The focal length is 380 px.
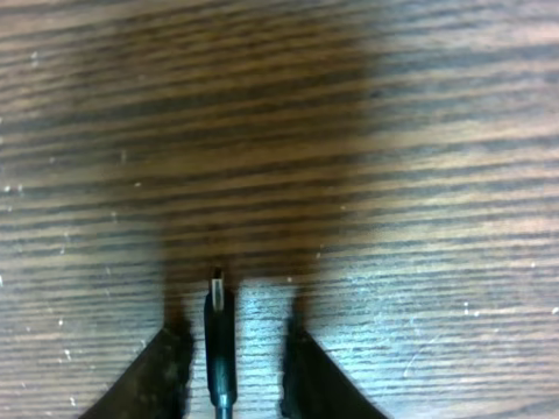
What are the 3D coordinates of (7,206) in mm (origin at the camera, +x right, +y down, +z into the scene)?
(-62, -1, 80)

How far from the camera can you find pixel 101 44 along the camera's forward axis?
0.220 ft

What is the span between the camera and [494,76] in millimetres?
73

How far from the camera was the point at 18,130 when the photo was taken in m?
0.073

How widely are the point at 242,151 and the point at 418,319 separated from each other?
2.37 inches

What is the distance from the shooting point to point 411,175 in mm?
81

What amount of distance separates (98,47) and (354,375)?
0.099 metres

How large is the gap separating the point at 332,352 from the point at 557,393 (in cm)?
6.2

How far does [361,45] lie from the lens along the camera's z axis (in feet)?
0.229

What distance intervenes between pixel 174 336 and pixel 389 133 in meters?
0.063

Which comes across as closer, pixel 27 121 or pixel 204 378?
pixel 27 121

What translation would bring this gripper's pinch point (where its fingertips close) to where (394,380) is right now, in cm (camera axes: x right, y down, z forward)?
(4.0, 1.2, 1.0)

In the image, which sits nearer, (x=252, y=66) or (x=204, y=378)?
(x=252, y=66)

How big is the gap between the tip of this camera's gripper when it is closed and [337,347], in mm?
25

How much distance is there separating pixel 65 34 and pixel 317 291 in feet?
0.249

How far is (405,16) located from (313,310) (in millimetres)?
66

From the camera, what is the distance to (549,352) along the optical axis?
102mm

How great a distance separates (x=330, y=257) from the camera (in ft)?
0.290

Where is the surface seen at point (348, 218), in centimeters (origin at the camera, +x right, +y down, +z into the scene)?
(1.5, 0.2, 8.4)

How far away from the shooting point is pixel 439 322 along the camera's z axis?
0.097 meters

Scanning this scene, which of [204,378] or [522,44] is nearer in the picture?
[522,44]

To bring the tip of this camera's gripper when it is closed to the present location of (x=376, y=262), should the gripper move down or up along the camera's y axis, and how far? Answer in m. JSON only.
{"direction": "up", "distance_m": 0.022}

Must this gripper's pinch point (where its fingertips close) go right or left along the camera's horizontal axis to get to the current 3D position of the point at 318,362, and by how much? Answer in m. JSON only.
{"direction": "right", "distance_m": 0.017}

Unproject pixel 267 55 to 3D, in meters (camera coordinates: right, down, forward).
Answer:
(-0.002, -0.028, 0.070)

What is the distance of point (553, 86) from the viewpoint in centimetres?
7.5
